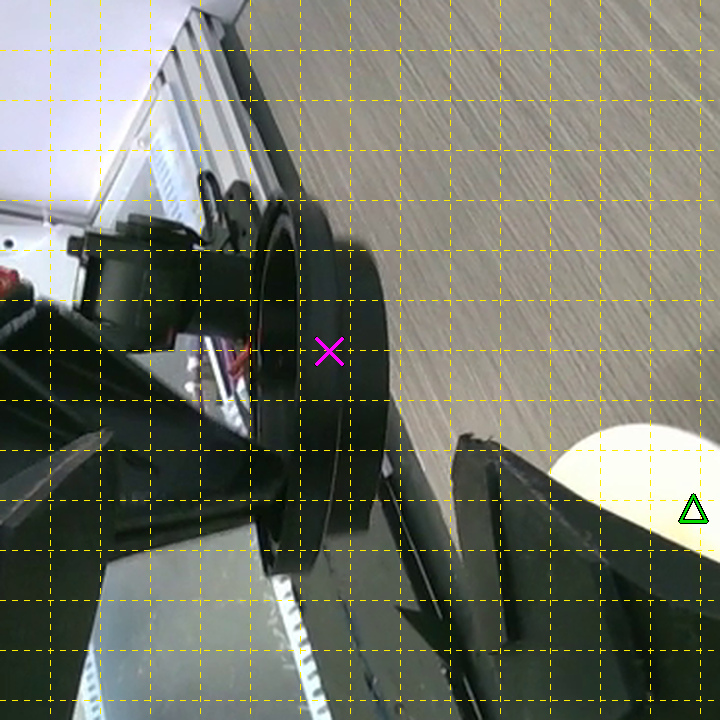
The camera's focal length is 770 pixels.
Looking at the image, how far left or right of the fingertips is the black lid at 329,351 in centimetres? right: 0.8 cm
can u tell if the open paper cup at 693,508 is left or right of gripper right
